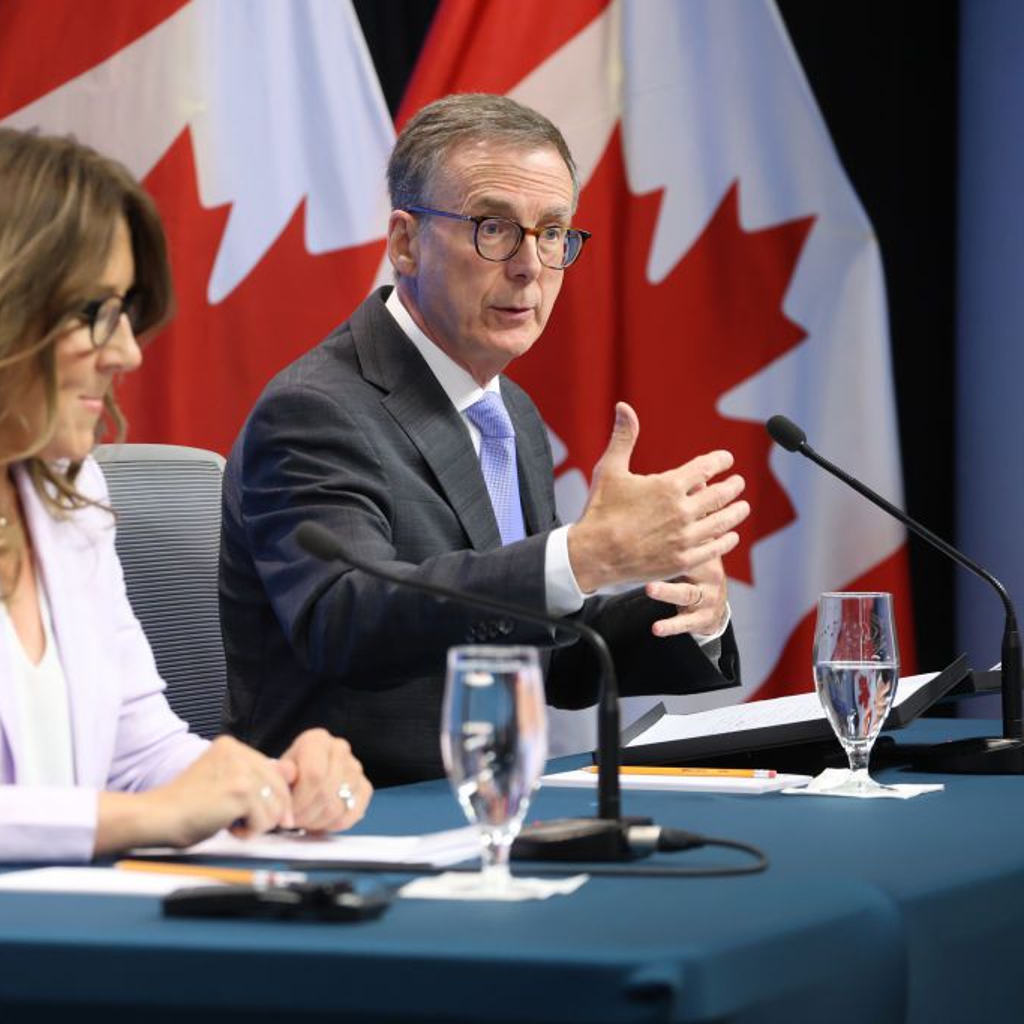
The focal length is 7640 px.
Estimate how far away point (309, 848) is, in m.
6.271
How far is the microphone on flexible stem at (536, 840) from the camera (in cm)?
620.0
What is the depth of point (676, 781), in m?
6.675
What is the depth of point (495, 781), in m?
6.023
